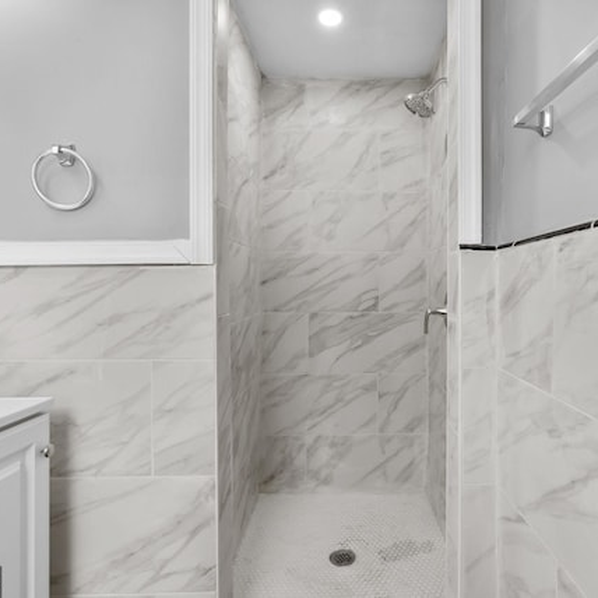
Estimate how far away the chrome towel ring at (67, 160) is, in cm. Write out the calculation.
Edge pixels: (64, 144), (64, 211)
True size ≈ 18.9 cm
Size in pixels = 211 - 144 = 67 px
Focal length ≈ 480 px
Distance from the camera = focal length · true size / size in pixels = 480 · 18.9 / 67 = 135.4 cm
